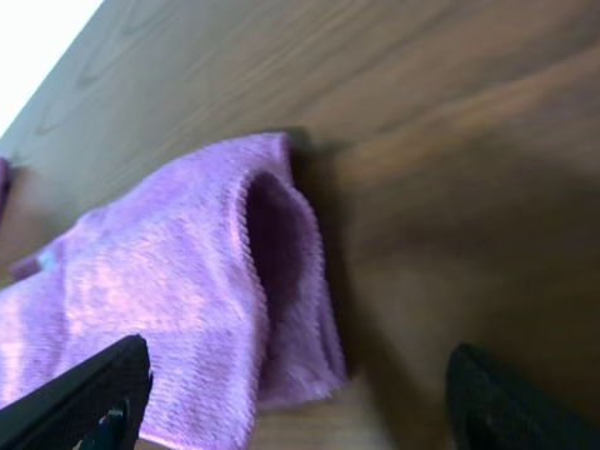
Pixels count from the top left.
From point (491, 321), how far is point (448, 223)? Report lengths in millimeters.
approx. 28 mm
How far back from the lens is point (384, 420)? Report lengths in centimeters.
approx. 10.6 cm
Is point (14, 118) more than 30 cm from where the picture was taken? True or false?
true
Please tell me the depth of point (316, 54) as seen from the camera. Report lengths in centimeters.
approx. 16.6 cm
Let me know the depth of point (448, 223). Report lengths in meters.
approx. 0.109 m
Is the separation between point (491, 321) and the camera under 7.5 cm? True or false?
false
